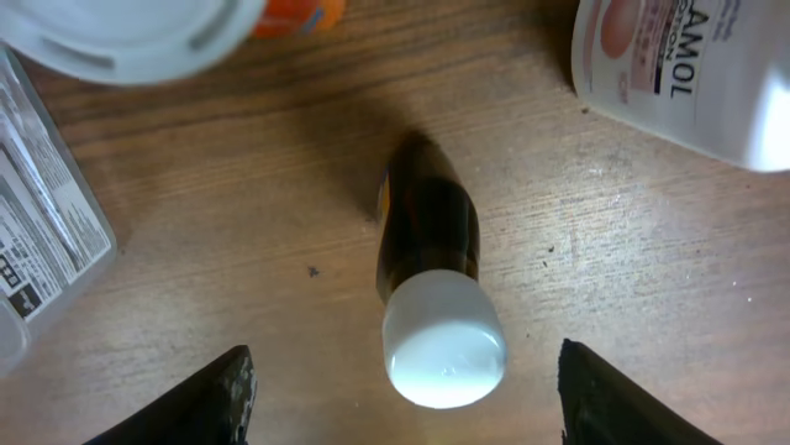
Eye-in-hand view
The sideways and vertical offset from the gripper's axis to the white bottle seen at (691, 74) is 3.0 inches to the right and 2.5 inches up.
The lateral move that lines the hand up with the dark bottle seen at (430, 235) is 0.4 inches to the right.
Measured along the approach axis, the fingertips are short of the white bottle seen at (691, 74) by 1.4 inches.
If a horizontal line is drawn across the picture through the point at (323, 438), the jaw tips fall above it.
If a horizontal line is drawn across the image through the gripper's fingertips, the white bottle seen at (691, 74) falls above it.
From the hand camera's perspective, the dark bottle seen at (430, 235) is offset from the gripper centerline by 0.8 inches up.
